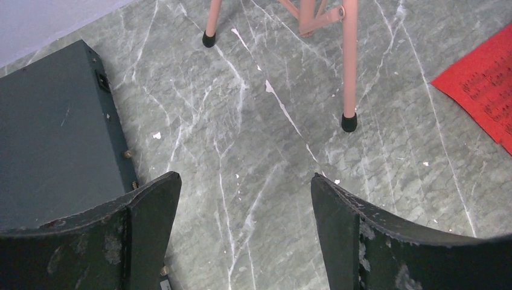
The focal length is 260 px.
**Question:** The pink tube-legged tripod @ x=343, y=12 never gets reached by a sideways scan starting at the image centre if the scan goes which way, left or right?
**Answer:** left

**Question:** For the pink tube-legged tripod @ x=343, y=12 to be kept by the crop, which half of the frame should be trimmed off, right or left?
**Answer:** left

